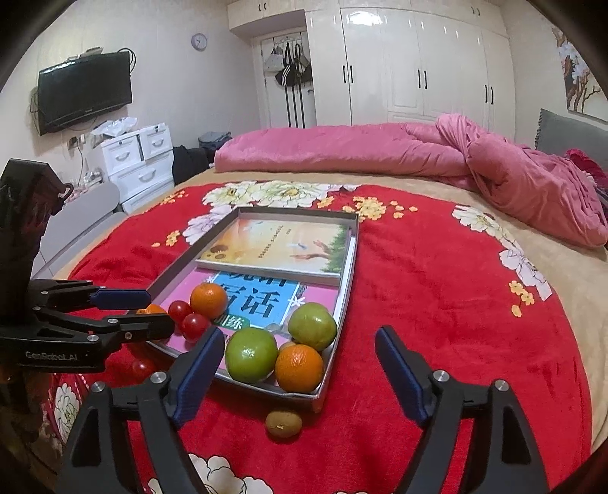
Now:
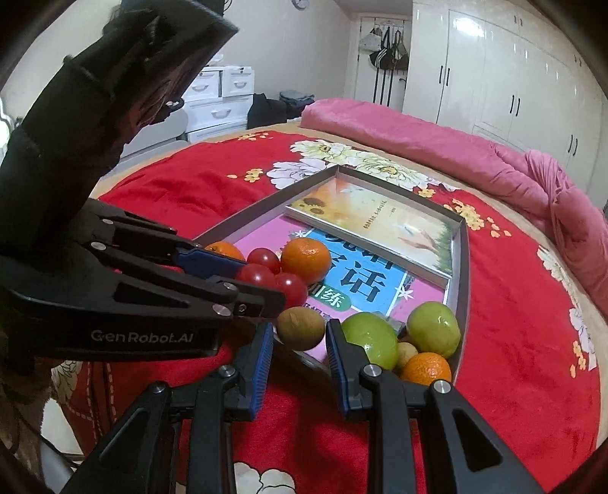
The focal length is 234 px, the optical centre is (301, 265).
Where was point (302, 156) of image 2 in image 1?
[212, 206]
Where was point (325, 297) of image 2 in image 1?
[230, 324]
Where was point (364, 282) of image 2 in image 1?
[260, 303]
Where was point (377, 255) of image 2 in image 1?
[272, 277]
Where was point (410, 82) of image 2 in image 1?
[318, 90]
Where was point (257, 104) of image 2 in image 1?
[178, 157]
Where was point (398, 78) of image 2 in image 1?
[306, 90]
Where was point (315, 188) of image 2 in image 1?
[220, 235]
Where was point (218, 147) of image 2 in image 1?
[145, 217]
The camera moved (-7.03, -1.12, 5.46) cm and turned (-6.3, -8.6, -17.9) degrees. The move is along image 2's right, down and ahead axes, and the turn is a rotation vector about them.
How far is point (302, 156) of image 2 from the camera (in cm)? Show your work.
Match in image 1: (212, 206)
Lens distortion: too large to triangulate
Estimated depth ≈ 43.0 cm
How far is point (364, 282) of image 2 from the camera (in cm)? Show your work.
Match in image 1: (260, 303)
Lens distortion: small
With the camera's turn undone = (260, 303) rotated by (6.3, 8.6, 17.9) degrees = (290, 268)
Shift in x = 290 - 364 = -74 px
Pixels from centre = 290 - 301 = -11 px
Depth = (focal length · move right - pixels from centre · move ahead) / shift = (234 · (-7.03) - (-11) · 5.46) / (-74) = (-1645.02 - (-60.06)) / (-74) = -1584.96 / (-74) = 21.4 cm
